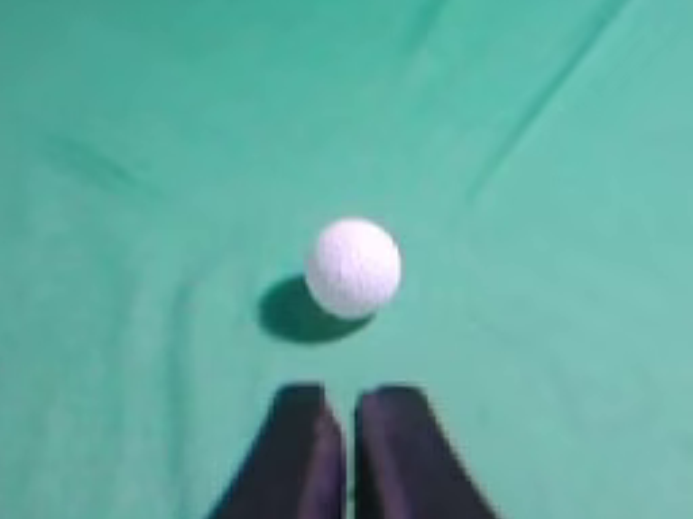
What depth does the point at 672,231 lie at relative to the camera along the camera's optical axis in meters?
0.59

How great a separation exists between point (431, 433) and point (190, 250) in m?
0.51

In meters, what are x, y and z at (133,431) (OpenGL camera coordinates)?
(-0.084, -0.067, -0.538)

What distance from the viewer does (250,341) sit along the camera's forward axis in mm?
567

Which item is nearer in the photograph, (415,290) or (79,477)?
(79,477)

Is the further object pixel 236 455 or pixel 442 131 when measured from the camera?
pixel 442 131

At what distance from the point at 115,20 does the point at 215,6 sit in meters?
0.06

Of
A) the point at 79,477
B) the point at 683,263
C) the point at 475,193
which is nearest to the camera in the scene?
the point at 79,477

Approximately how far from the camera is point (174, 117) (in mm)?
677

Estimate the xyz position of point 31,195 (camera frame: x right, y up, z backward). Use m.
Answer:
(-0.152, 0.031, -0.643)

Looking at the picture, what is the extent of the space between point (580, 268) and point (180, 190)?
0.636 feet

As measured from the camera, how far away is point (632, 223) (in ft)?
1.96

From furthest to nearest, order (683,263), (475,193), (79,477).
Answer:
(475,193) → (683,263) → (79,477)

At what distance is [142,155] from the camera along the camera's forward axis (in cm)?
65.8

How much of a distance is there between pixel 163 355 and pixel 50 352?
0.05 metres

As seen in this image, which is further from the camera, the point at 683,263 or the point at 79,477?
the point at 683,263

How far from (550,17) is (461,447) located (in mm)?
287

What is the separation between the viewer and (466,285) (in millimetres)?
580

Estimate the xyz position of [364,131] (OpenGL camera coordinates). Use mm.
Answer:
(9, 64, -658)

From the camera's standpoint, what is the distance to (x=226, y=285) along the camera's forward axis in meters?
0.59

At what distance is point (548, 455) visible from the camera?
0.52 metres

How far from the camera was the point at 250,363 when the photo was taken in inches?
21.99
